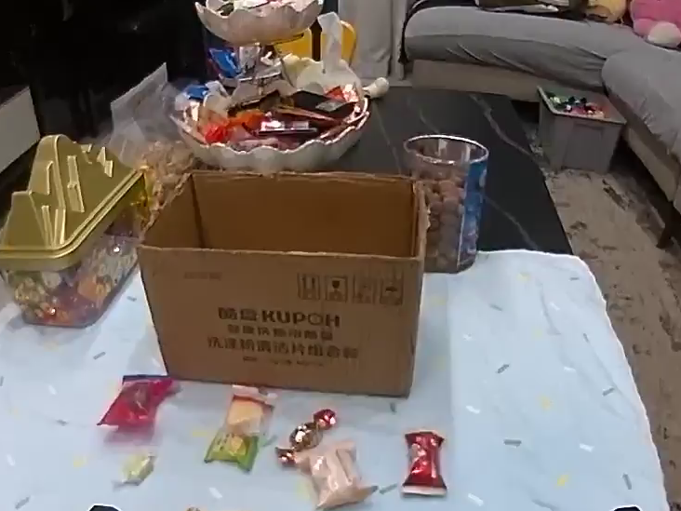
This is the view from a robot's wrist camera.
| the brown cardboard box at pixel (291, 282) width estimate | 23.0 centimetres. |
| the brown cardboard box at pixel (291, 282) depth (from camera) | 44.6 centimetres. |
